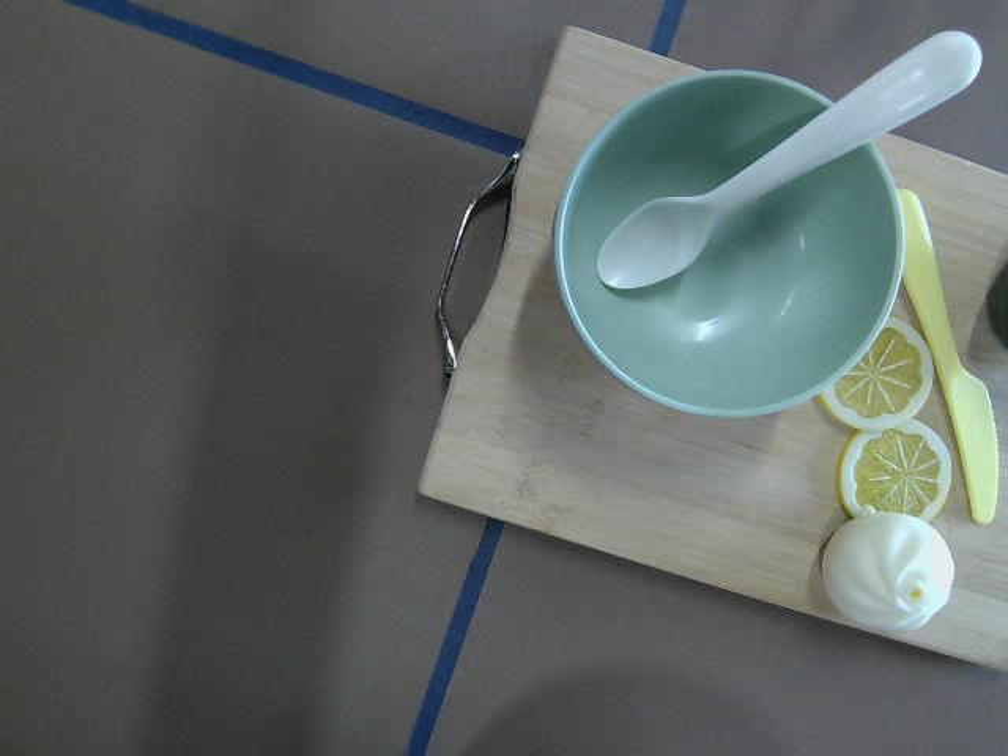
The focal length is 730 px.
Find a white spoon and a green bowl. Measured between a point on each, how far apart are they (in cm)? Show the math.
White spoon: pixel (659, 240), depth ~ 32.2 cm
Green bowl: pixel (785, 298), depth ~ 32.8 cm
Difference across the image ~ 6.3 cm
Depth difference = 32.8 - 32.2 = 0.6 cm
Straight-line distance = sqrt(difference across the image**2 + depth difference**2) = sqrt(6.3**2 + 0.6**2) = 6.3 cm
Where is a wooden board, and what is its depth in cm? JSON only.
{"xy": [547, 448], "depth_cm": 36.1}
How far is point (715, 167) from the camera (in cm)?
32.8
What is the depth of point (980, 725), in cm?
38.7
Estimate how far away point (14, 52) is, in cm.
35.1
